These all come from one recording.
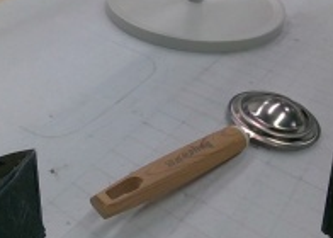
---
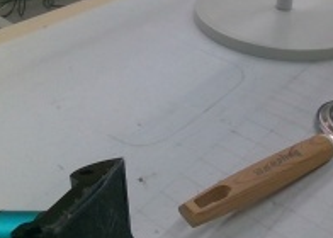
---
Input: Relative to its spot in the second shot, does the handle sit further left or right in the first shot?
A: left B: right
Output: A
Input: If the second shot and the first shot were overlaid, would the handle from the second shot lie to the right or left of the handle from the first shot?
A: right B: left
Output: A
